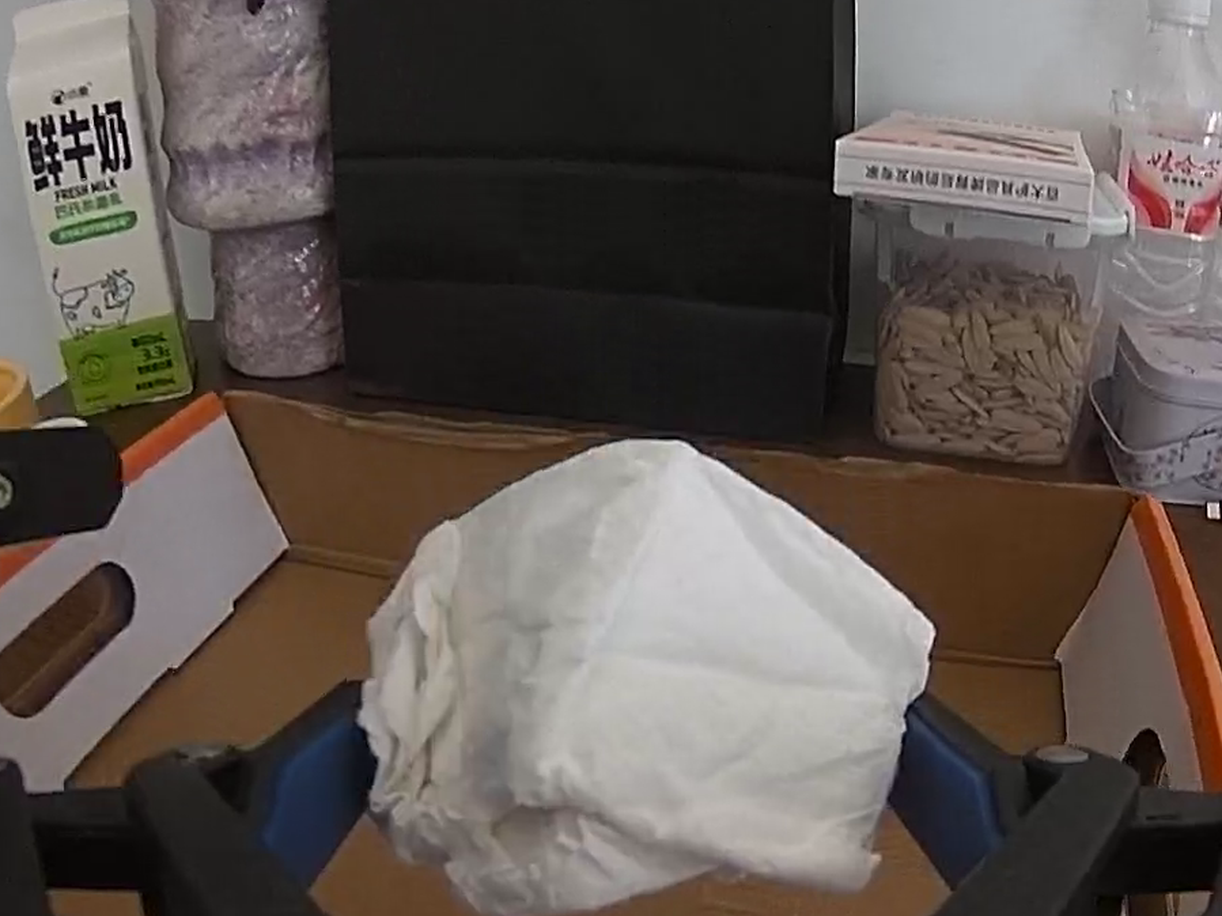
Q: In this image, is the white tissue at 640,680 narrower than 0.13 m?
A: Yes
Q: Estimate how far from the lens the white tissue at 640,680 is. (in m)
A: That's 0.112 m.
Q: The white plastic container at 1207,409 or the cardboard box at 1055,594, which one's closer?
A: The cardboard box, it seems.
